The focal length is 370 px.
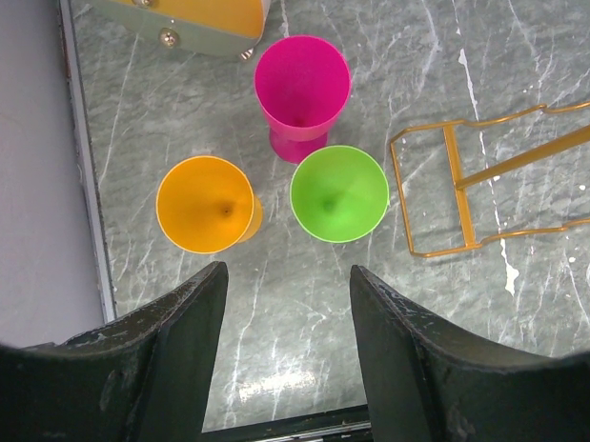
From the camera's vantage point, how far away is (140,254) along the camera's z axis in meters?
0.477

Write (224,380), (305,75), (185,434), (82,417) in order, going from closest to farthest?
(82,417), (185,434), (305,75), (224,380)

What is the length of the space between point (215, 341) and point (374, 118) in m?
0.417

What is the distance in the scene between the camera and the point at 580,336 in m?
0.474

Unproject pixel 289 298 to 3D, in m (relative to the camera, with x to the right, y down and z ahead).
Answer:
(-0.007, 0.099, 0.475)

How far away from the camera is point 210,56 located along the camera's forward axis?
0.490 meters

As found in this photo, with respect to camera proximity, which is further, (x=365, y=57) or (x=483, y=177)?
(x=365, y=57)

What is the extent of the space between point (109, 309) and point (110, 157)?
197 millimetres

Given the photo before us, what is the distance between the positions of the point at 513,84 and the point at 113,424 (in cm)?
57.5

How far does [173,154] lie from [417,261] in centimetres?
34.3

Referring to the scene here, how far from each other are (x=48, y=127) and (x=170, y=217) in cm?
25.8

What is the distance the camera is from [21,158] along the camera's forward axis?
39.7 cm

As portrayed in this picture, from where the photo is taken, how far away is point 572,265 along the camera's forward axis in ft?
1.569

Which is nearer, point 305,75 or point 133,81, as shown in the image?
point 305,75

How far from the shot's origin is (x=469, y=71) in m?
0.490

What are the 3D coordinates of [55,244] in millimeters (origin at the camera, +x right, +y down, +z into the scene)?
(-280, 27, 429)

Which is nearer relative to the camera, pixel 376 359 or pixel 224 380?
pixel 376 359

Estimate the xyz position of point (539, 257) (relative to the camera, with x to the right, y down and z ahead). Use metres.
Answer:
(0.315, 0.047, 0.479)

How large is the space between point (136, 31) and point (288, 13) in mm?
194

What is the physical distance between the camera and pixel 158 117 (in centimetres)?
48.6

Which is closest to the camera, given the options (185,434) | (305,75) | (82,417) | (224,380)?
(82,417)

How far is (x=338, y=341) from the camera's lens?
0.473m

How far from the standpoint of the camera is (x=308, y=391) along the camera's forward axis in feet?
1.541
